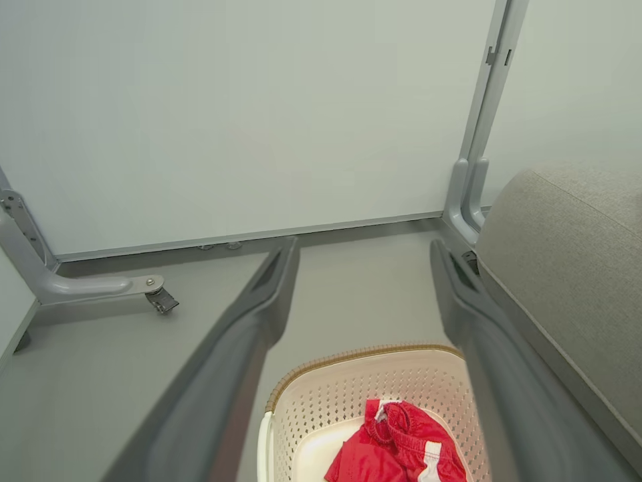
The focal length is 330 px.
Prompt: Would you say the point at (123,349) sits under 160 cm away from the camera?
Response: yes

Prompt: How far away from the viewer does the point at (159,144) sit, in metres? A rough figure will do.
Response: The depth is 0.65 m.

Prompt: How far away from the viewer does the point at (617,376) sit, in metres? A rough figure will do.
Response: The camera is 0.40 m from the point at (617,376).

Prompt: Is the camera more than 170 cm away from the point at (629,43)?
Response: no

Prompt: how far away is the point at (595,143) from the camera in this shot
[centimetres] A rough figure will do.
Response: I'd say 89 cm.

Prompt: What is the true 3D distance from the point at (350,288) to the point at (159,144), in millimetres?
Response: About 494 mm apart.

